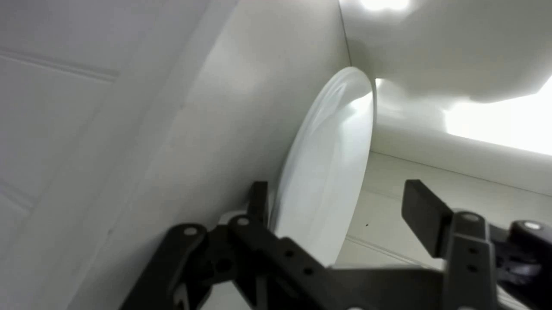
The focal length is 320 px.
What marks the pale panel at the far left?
It has straight grooved lines running across it.
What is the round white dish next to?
It is right next to a pale, flat panel on its left.
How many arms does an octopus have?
An octopus has eight arms.
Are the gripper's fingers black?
Yes, the gripper's fingers are black.
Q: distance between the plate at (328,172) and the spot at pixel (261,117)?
About 9.9 cm
